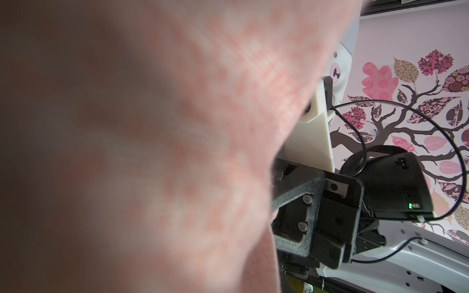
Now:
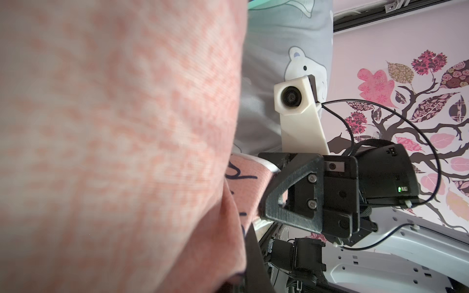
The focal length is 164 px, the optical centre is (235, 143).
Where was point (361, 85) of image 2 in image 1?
[365, 80]
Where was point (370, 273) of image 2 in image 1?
[361, 271]
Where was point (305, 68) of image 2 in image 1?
[335, 55]
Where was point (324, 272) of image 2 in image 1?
[317, 268]
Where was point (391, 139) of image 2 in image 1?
[388, 138]
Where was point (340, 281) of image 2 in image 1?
[331, 276]
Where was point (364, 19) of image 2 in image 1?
[377, 7]
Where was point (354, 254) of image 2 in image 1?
hidden
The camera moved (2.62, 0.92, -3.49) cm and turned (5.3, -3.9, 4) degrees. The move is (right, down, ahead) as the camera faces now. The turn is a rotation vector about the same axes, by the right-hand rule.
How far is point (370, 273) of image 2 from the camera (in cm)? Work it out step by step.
Same point in image 1: (361, 271)
Lens distortion: small, but non-square pixels can throw off triangulation
Estimated depth ≈ 31.8 cm
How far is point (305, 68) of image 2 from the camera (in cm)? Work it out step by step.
Same point in image 1: (335, 55)
Lens distortion: small, but non-square pixels can throw off triangulation
Estimated depth ≈ 22.9 cm
